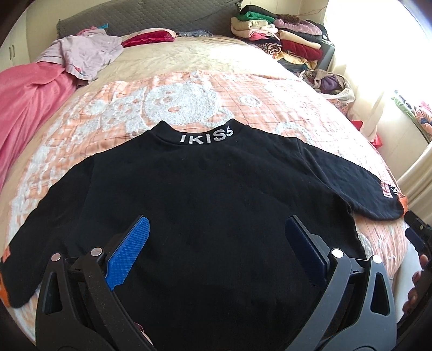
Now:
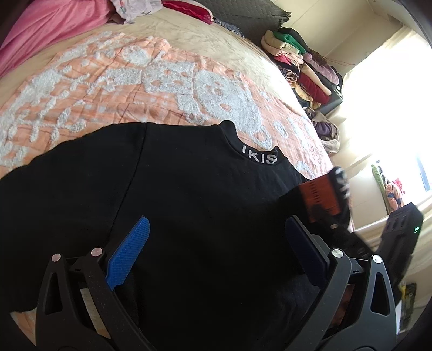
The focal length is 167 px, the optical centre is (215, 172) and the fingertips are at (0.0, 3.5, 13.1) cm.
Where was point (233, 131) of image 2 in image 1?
[168, 127]
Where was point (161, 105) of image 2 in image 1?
[112, 136]
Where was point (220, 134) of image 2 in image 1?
[152, 136]
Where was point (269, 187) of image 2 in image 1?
[220, 163]
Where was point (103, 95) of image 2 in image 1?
[74, 148]
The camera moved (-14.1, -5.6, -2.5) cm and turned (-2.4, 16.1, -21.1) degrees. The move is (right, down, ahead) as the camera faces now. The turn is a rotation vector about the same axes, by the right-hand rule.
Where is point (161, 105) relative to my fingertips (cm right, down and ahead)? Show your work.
Same point in image 1: (112, 136)
Lens distortion: too large to triangulate
Depth ≈ 22.9 cm
Right of the camera ≈ -8.2 cm
Down from the camera ≈ -10.1 cm
Offset = (right, down, depth) - fingertips = (-8.2, -10.1, 22.9) - (0.0, 3.5, 13.1) = (-8.2, -13.6, 9.8) cm
Is that point where the fingertips would close? no
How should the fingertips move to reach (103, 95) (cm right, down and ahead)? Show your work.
Same point in image 1: (74, 148)
Lens distortion: too large to triangulate
Depth ≈ 18.2 cm
Right of the camera ≈ -16.4 cm
Down from the camera ≈ -11.2 cm
Offset = (right, down, depth) - fingertips = (-16.4, -11.2, 18.2) - (0.0, 3.5, 13.1) = (-16.4, -14.7, 5.1) cm
Is that point where the fingertips would close? no
